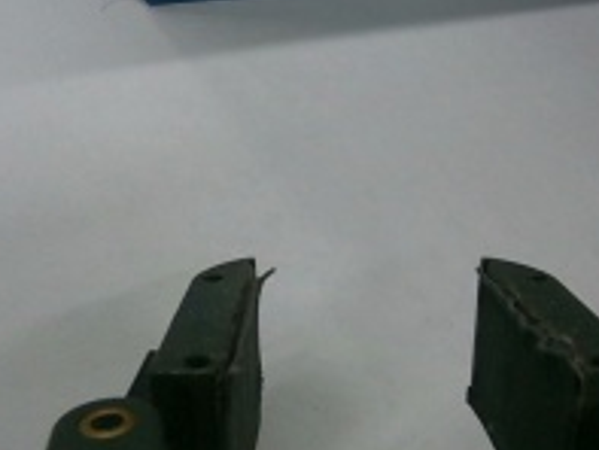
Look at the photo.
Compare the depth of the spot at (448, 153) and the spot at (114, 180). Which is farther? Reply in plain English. The spot at (448, 153) is the more distant one.
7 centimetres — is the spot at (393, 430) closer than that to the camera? No
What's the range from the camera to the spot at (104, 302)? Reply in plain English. Roughly 12.6 centimetres.
